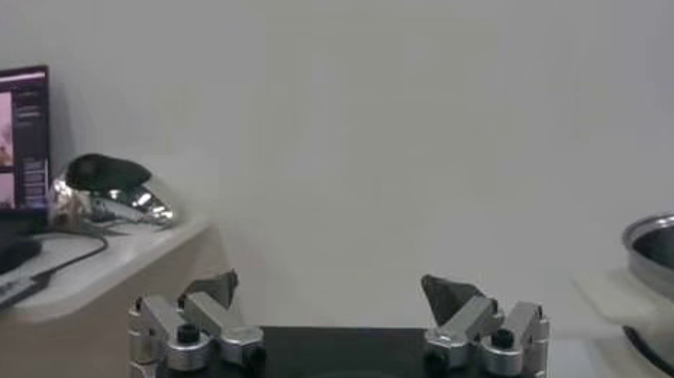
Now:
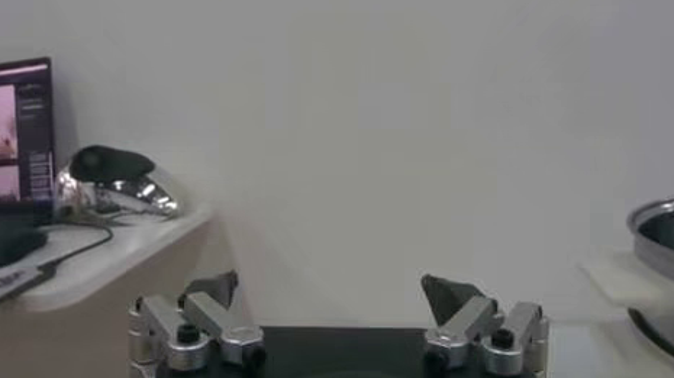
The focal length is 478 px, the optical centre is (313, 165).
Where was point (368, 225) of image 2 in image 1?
[364, 236]
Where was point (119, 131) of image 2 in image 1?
[116, 139]
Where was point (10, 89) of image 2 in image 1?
[7, 96]
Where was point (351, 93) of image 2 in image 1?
[348, 104]
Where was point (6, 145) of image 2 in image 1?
[1, 152]
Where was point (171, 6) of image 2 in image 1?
[170, 16]
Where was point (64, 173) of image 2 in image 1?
[60, 181]
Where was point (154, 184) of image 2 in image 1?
[150, 193]
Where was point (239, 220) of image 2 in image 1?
[235, 230]
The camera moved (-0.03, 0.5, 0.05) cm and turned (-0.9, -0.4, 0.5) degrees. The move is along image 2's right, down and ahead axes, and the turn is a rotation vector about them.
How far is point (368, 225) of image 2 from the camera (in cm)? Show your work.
Same point in image 1: (364, 236)
Lens distortion: small
With the camera's turn undone = (364, 236) rotated by (0.9, 0.4, -0.5) degrees = (368, 228)
Disparity in y = 228 - 225 = 3 px, too small to triangulate
Depth ≈ 71.6 cm
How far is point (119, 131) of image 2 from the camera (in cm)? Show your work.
Same point in image 1: (116, 139)
Lens distortion: small
With the camera's turn undone = (116, 139) rotated by (0.9, 0.4, -0.5) degrees = (119, 133)
Disparity in y = 133 - 131 = 2 px, too small to triangulate
Depth ≈ 77.7 cm
